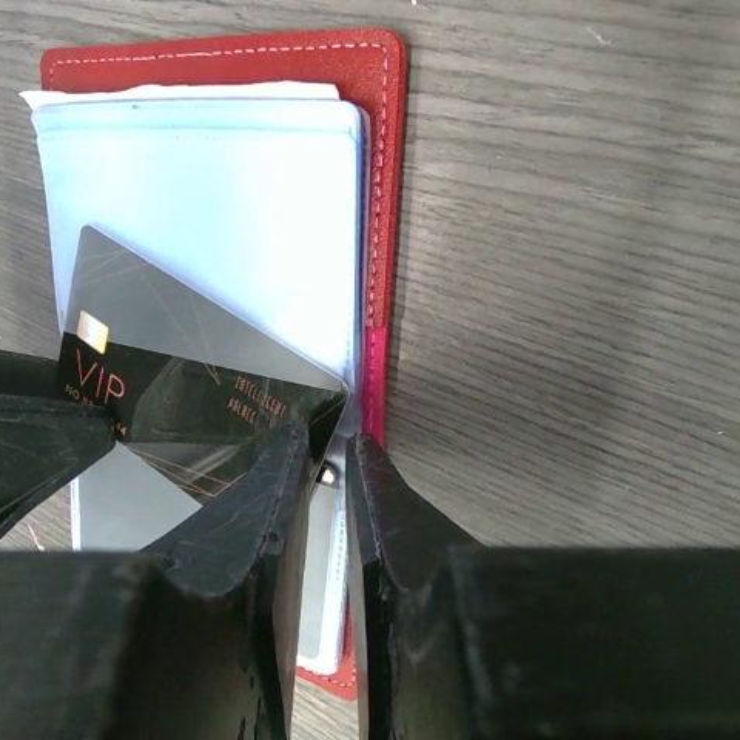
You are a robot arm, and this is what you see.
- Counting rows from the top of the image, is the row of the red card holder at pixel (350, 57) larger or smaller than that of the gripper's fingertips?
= smaller
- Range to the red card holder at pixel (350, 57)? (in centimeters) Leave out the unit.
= 13.1
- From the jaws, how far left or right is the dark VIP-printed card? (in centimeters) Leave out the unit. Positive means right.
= -3.2
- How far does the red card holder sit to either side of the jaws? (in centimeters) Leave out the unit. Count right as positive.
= 0.5
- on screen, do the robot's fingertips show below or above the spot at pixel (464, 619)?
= above
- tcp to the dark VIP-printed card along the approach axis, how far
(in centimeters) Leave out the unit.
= 2.1
